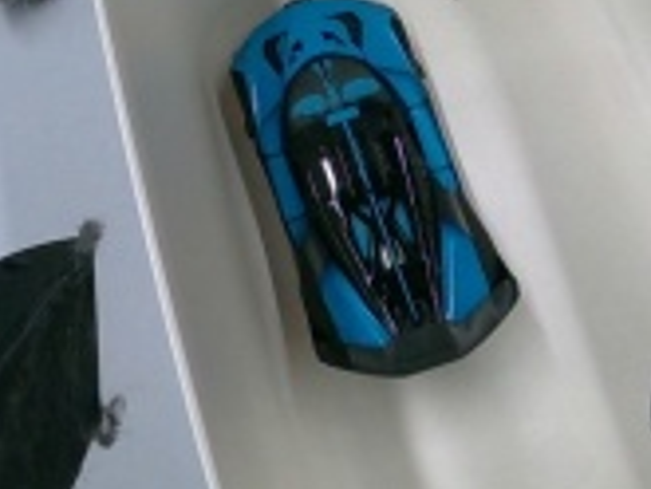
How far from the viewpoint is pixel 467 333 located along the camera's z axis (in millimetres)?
273

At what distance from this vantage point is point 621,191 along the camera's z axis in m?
0.320

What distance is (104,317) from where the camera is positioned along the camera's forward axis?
1.052ft

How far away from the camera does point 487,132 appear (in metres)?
0.331

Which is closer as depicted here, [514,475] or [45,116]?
[514,475]

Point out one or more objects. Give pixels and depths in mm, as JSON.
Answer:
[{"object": "blue toy car", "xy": [368, 179], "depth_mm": 291}]

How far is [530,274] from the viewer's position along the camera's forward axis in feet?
1.032

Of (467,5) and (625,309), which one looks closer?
(625,309)

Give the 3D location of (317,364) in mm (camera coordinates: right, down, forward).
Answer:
(-3, 43, 310)

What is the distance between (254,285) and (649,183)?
0.150 m

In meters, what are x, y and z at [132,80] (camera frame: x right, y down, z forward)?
(-0.043, -0.037, 0.191)

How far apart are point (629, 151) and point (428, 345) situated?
0.382ft

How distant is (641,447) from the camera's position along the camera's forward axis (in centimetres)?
29.3

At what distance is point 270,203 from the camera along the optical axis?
32.8cm

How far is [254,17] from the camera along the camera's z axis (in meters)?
0.333

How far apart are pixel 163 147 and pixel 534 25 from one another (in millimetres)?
194

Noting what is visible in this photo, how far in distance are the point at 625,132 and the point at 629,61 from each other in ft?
0.096

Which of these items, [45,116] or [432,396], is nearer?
[432,396]
